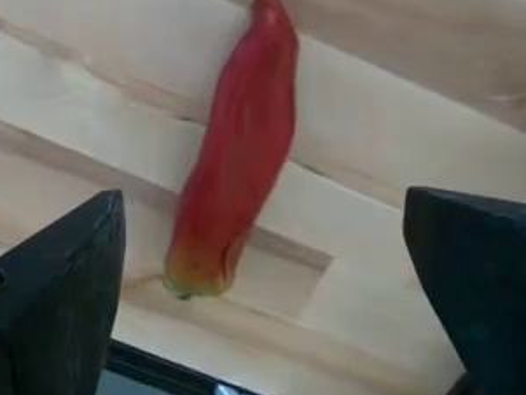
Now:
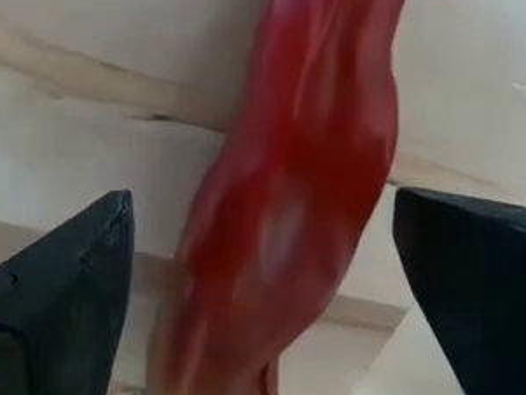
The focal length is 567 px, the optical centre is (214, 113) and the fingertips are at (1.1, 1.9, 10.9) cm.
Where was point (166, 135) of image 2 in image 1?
[189, 128]
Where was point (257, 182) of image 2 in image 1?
[216, 157]
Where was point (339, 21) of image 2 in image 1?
[257, 79]
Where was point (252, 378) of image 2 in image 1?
[217, 253]
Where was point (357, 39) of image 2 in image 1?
[266, 91]
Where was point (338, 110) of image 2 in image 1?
[256, 126]
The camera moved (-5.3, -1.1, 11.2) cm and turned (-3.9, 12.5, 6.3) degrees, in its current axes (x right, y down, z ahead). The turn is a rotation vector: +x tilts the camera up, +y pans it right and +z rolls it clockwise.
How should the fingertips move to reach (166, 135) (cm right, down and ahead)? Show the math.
Match in image 1: (189, 128)
Lens distortion: small
With the camera's turn undone = (189, 128) rotated by (3.9, -12.5, -6.3) degrees = (62, 99)
Parallax in x = 62 − 166 = -104 px
Pixels from centre = 62 − 214 = -152 px
Depth = (focal length × move right − pixels from centre × move ahead) ÷ parallax = (567 × (-5.3) − (-152) × 11.2) ÷ (-104) = (-3005.1 − (-1702.4)) ÷ (-104) = -1302.7 ÷ (-104) = 12.5 cm
Right of the camera = (x − centre x) × depth ÷ focal length = (166 − 214) × 12.5 ÷ 567 = -1.1 cm
Down from the camera = (y − centre y) × depth ÷ focal length = (135 − 113) × 12.5 ÷ 567 = 0.5 cm
From the fingertips = (right, down, depth) − fingertips = (-1.1, 0.5, 12.5) − (1.1, 1.9, 10.9) = (-2.2, -1.4, 1.6) cm
Would closing now pinch that exact spot? no
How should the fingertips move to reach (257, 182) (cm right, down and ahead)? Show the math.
Match in image 1: (216, 157)
Lens distortion: small
With the camera's turn undone = (216, 157) rotated by (3.9, -12.5, -6.3) degrees = (94, 125)
Parallax in x = 94 − 257 = -163 px
Pixels from centre = 94 − 214 = -120 px
Depth = (focal length × move right − pixels from centre × move ahead) ÷ parallax = (567 × (-5.3) − (-120) × 11.2) ÷ (-163) = (-3005.1 − (-1344)) ÷ (-163) = -1661.1 ÷ (-163) = 10.2 cm
Right of the camera = (x − centre x) × depth ÷ focal length = (257 − 214) × 10.2 ÷ 567 = 0.8 cm
Down from the camera = (y − centre y) × depth ÷ focal length = (182 − 113) × 10.2 ÷ 567 = 1.2 cm
From the fingertips = (right, down, depth) − fingertips = (0.8, 1.2, 10.2) − (1.1, 1.9, 10.9) = (-0.3, -0.7, -0.7) cm
Would closing now pinch that exact spot? yes
